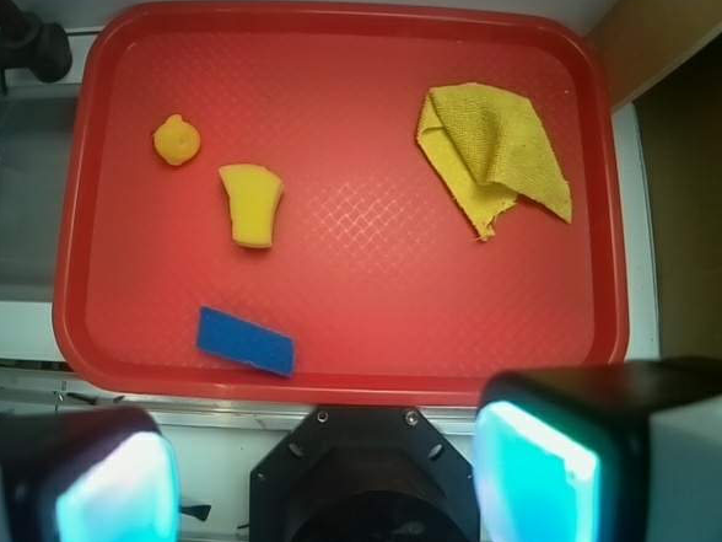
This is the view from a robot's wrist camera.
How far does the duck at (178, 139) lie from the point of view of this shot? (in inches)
11 in

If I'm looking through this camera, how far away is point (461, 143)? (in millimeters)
313 mm

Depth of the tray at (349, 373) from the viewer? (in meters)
0.29 m

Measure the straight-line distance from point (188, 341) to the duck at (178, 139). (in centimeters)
15 cm

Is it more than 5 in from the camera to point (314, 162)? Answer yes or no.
yes

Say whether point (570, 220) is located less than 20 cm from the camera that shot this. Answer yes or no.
no

